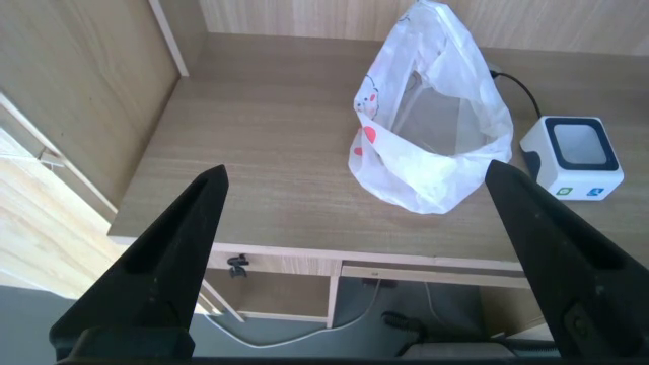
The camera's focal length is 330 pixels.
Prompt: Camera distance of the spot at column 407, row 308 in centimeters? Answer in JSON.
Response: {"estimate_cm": 107.0}

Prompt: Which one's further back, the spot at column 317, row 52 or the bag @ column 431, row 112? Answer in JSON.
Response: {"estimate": "spot at column 317, row 52"}

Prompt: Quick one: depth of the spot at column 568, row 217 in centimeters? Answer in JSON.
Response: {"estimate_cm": 8.9}

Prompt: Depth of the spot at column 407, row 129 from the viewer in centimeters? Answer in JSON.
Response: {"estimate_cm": 54.6}

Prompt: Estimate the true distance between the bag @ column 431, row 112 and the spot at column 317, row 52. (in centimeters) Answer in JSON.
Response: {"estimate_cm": 25.7}

